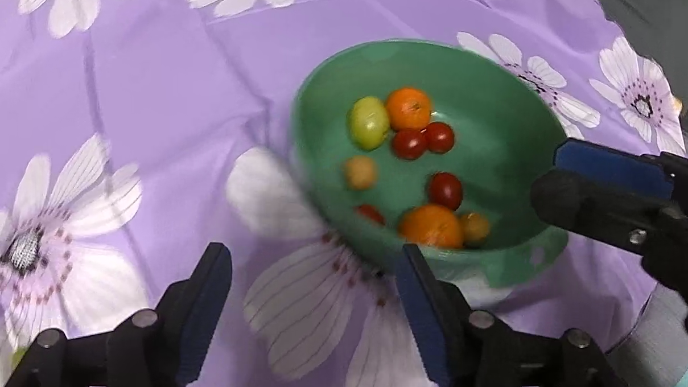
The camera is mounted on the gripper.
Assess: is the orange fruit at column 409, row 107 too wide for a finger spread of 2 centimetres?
yep
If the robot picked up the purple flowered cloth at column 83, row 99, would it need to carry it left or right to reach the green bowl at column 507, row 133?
right
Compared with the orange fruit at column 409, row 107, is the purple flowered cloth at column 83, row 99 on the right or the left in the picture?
left
